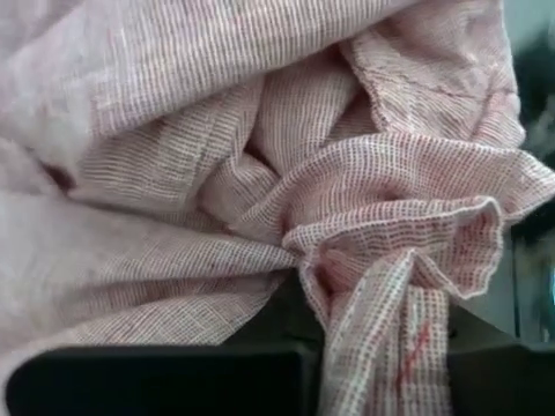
Of the pair the spot at [431, 314] and the spot at [510, 391], the one farther out is the spot at [431, 314].
